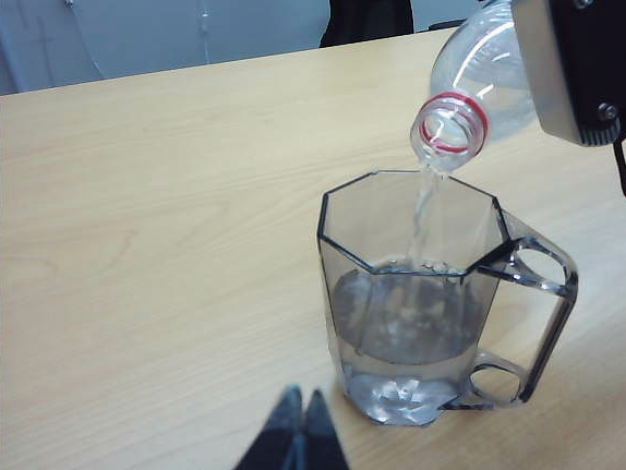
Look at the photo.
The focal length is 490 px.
Between saying the mug is on the photo's right and saying it is on the photo's left, which is accurate, the first or the second? Return JSON.

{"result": "the first"}

If the camera panned right, would the bottle at (480, 101)'s distance from the centre of the view grow? Return JSON.

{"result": "no"}

In a horizontally flipped print of this photo, which half, left or right, should you tell a friend to check for the bottle at (480, 101)? Return JSON.

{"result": "left"}

Turn the image upside down: which of the mug or the bottle at (480, 101) would now appear lower? Return JSON.

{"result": "the bottle"}

